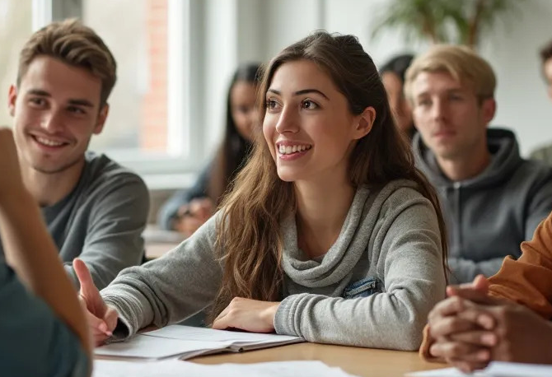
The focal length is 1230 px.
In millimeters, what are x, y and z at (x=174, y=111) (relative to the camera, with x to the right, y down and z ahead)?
(-541, -409, 6530)

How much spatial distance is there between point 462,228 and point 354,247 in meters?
1.41

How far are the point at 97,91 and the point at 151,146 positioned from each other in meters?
3.48

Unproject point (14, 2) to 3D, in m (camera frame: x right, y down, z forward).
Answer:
(-1.18, -0.84, 5.52)

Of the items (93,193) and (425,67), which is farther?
(425,67)

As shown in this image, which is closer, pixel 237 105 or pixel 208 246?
pixel 208 246

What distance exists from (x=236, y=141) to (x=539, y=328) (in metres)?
3.37

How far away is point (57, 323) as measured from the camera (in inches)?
60.3

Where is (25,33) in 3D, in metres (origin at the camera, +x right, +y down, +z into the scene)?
(-1.13, -0.70, 5.55)

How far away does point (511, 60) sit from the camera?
613 centimetres

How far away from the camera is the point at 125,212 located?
284 cm

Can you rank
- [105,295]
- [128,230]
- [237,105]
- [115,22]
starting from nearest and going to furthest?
1. [105,295]
2. [128,230]
3. [237,105]
4. [115,22]

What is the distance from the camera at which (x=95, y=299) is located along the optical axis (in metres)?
2.15

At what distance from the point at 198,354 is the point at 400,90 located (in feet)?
10.5

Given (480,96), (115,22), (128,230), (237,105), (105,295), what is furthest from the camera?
(115,22)

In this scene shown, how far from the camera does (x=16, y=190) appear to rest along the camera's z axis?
1.65 m

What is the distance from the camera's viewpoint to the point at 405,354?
209cm

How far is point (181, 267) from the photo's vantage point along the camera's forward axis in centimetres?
245

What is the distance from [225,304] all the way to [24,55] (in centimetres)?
83

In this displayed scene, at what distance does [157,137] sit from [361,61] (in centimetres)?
396

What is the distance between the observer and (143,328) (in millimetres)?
2329

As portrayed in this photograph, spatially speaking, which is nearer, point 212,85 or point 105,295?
point 105,295

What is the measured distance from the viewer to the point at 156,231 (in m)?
4.88
